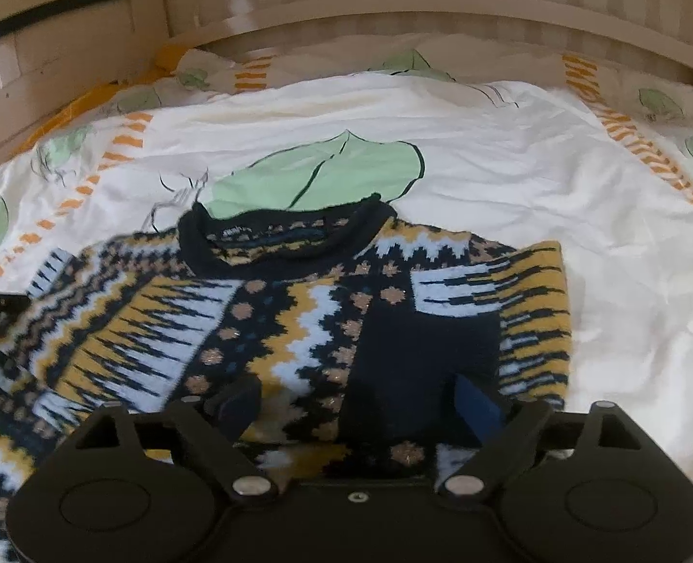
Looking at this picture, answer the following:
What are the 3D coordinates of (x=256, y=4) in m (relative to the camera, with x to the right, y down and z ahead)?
(-0.303, -0.916, 0.902)

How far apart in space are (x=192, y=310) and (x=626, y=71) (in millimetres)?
1036

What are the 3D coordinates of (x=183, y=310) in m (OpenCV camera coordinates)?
(-0.098, 0.016, 0.200)

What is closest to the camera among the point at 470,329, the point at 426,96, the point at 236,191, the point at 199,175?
the point at 470,329

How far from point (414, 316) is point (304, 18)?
3.568ft

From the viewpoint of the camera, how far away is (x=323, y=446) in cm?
12.8

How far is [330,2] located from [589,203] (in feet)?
3.21

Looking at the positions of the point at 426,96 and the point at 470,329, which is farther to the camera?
the point at 426,96

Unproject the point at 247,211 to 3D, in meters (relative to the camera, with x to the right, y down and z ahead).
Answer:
(-0.083, -0.059, 0.293)

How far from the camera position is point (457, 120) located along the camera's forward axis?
43.1cm

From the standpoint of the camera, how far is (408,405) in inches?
5.35

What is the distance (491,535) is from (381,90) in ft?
1.84

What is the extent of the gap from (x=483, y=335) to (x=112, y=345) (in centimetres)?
20.5

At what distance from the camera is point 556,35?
0.68 m

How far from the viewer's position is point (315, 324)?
17.5 centimetres

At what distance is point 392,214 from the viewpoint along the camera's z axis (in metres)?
0.24

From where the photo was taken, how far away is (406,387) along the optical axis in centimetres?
14.2

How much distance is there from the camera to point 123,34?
857 millimetres

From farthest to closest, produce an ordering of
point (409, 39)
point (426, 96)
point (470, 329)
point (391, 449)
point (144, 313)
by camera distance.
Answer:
point (409, 39) → point (426, 96) → point (144, 313) → point (470, 329) → point (391, 449)

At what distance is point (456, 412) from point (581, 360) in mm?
73

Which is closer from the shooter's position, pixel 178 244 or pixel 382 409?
pixel 382 409

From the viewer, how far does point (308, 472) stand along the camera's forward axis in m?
0.12

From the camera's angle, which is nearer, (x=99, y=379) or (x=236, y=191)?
(x=99, y=379)
